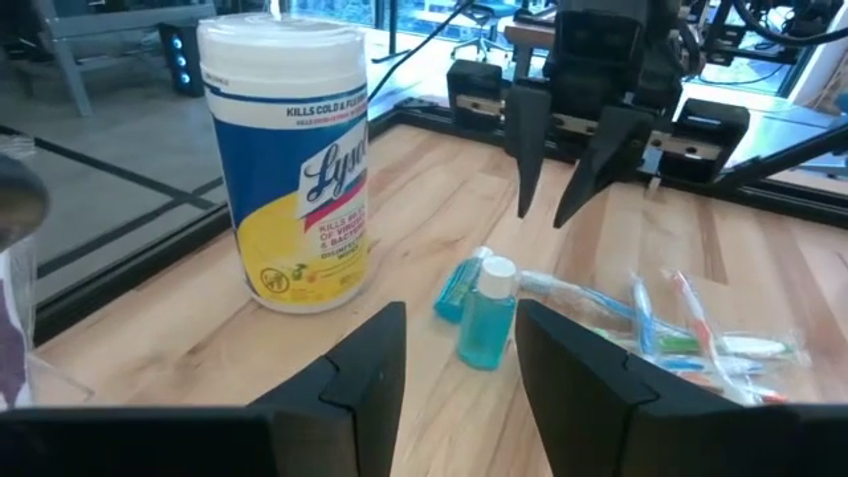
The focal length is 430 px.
The TCP must translate sideways to align with the white cap @ x=486, y=313, by thirty-one millimetres right.
The white cap @ x=486, y=313 lies at roughly two hundred ninety-seven millimetres from the camera.
